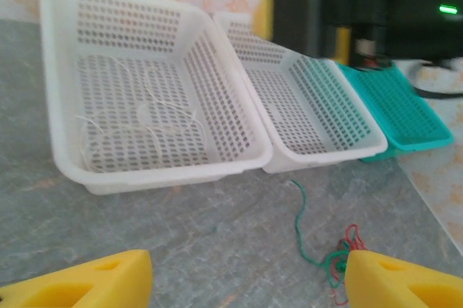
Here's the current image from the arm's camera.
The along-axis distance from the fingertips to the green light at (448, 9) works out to 146 millimetres.
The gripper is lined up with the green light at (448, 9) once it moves 124 millimetres to the right and 65 millimetres up.
